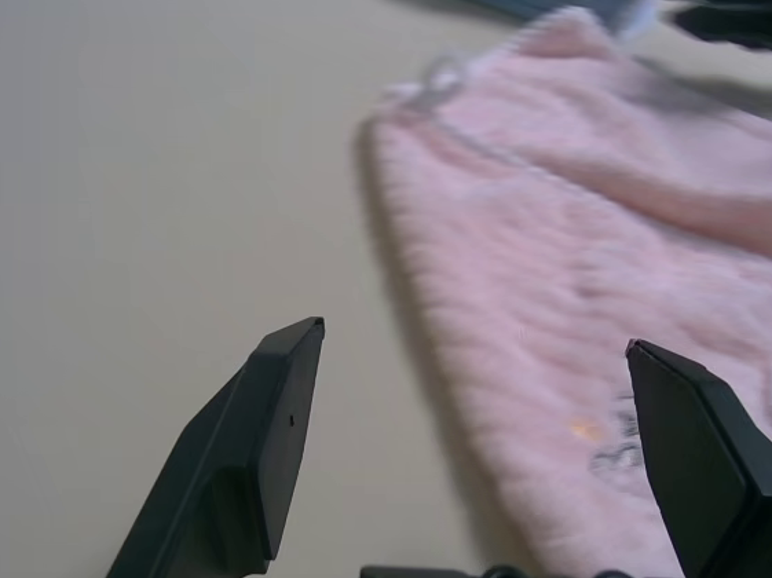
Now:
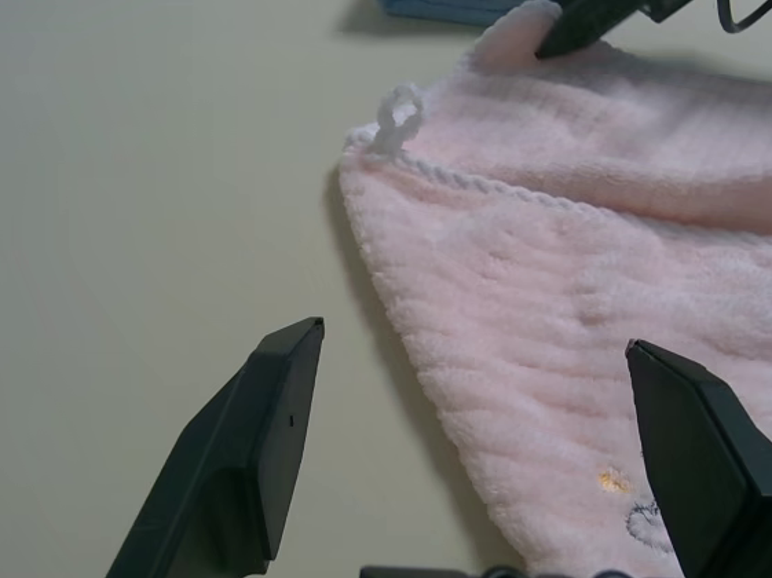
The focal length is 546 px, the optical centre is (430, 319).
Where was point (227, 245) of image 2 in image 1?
[259, 168]
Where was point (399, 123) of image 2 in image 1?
[438, 88]
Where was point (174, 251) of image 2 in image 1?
[208, 163]
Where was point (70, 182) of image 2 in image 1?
[114, 81]
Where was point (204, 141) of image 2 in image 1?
[247, 69]
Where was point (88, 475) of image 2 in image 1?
[107, 343]
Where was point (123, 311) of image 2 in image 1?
[153, 207]
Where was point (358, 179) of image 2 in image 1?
[391, 131]
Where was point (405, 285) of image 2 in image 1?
[422, 231]
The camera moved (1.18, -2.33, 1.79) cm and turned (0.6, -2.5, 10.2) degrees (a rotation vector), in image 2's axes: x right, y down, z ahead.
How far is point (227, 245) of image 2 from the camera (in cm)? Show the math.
Same point in image 1: (259, 168)
Lens distortion: small
With the camera's turn undone = (259, 168) rotated by (-0.6, 2.5, -10.2) degrees = (262, 206)
Parallax in y = 206 - 245 = -39 px
Pixels from centre = 206 - 319 = -113 px
Depth = (focal length · move down - pixels from centre · move ahead) / parallax = (546 · (-2.33) - (-113) · 1.79) / (-39) = (-1272.18 - (-202.27)) / (-39) = -1069.91 / (-39) = 27.4 cm
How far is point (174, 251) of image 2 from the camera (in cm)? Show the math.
Same point in image 1: (208, 163)
Lens distortion: small
With the camera's turn undone = (208, 163) rotated by (-0.6, 2.5, -10.2) degrees = (213, 211)
Parallax in y = 211 - 251 = -40 px
Pixels from centre = 211 - 319 = -108 px
Depth = (focal length · move down - pixels from centre · move ahead) / parallax = (546 · (-2.33) - (-108) · 1.79) / (-40) = (-1272.18 - (-193.32)) / (-40) = -1078.86 / (-40) = 27.0 cm
